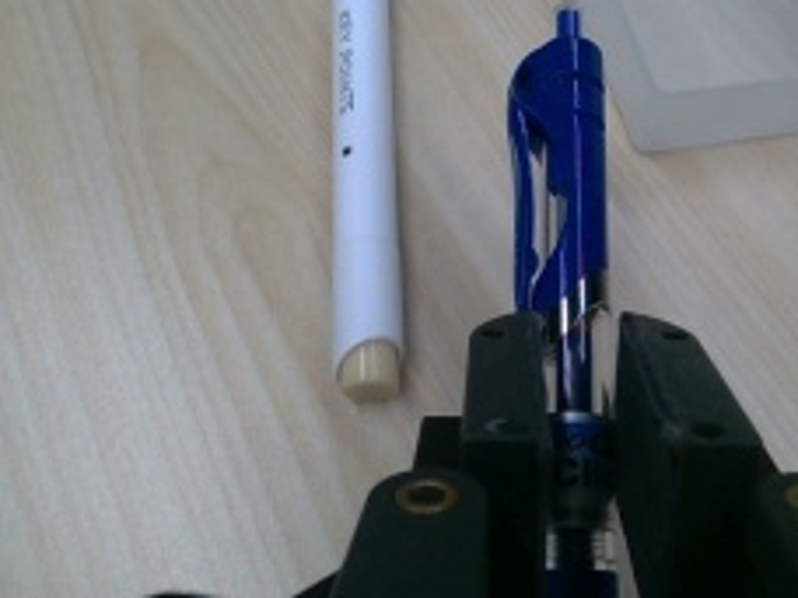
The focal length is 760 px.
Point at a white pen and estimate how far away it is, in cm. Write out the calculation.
Pixel: (362, 194)
Endpoints: (334, 150), (393, 150)
Size in the image = 393 - 334 = 59 px
True size: about 1.2 cm
Distance = focal length * true size / size in the image = 760 * 1.2 / 59 = 15.5 cm
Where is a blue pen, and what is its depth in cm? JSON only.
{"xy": [554, 113], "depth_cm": 11.5}
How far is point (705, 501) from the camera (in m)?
0.07
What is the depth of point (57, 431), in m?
0.13
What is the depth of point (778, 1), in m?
0.20
